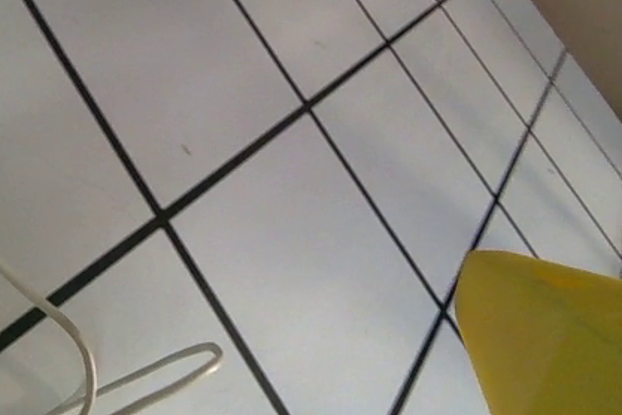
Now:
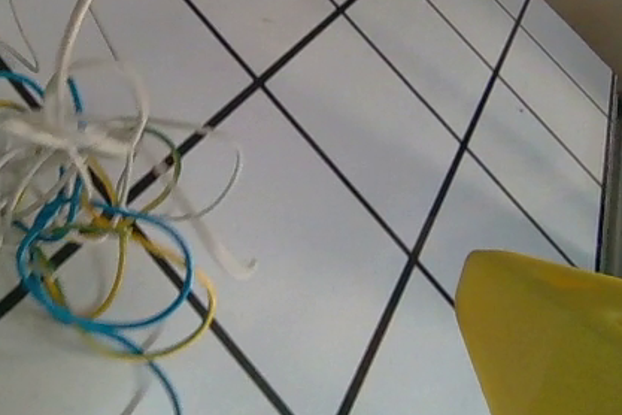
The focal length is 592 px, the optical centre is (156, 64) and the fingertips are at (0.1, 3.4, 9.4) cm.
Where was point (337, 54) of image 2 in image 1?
[383, 88]
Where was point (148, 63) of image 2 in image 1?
[203, 72]
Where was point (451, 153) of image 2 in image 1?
[485, 206]
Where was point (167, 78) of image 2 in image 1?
[221, 90]
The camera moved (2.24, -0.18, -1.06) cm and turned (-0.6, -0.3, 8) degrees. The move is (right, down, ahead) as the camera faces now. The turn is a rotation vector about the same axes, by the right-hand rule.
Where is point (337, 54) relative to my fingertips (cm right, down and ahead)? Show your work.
Match in image 1: (383, 88)
Lens distortion: small
Corrected for the turn = (383, 88) rotated by (0.6, 0.3, -8) degrees = (387, 50)
Parallax in x = 387 - 337 = 50 px
Pixels from centre = 387 - 156 = 231 px
Depth = (focal length * move right - pixels from centre * move ahead) / parallax = (592 * 2.24 - 231 * (-1.06)) / 50 = (1326.08 - (-244.86)) / 50 = 1570.94 / 50 = 31.4 cm
Right of the camera = (x - centre x) * depth / focal length = (337 - 156) * 31.4 / 592 = 9.6 cm
Down from the camera = (y - centre y) * depth / focal length = (54 - 64) * 31.4 / 592 = -0.5 cm
From the fingertips = (right, down, depth) - fingertips = (9.6, -0.5, 31.4) - (0.1, 3.4, 9.4) = (9.5, -3.9, 22.0) cm
Would the fingertips close on that exact spot? no
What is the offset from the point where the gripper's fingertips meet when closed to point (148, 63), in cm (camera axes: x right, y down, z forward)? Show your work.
Match in image 1: (203, 72)
Lens distortion: small
Corrected for the turn = (203, 72) rotated by (0.6, 0.3, -8) degrees = (206, 59)
Parallax in x = 206 - 148 = 58 px
Pixels from centre = 206 - 156 = 50 px
Depth = (focal length * move right - pixels from centre * move ahead) / parallax = (592 * 2.24 - 50 * (-1.06)) / 58 = (1326.08 - (-53)) / 58 = 1379.08 / 58 = 23.8 cm
Right of the camera = (x - centre x) * depth / focal length = (148 - 156) * 23.8 / 592 = -0.3 cm
Down from the camera = (y - centre y) * depth / focal length = (63 - 64) * 23.8 / 592 = 0.0 cm
From the fingertips = (right, down, depth) - fingertips = (-0.3, 0.0, 23.8) - (0.1, 3.4, 9.4) = (-0.4, -3.4, 14.4) cm
Would the fingertips close on that exact spot? no
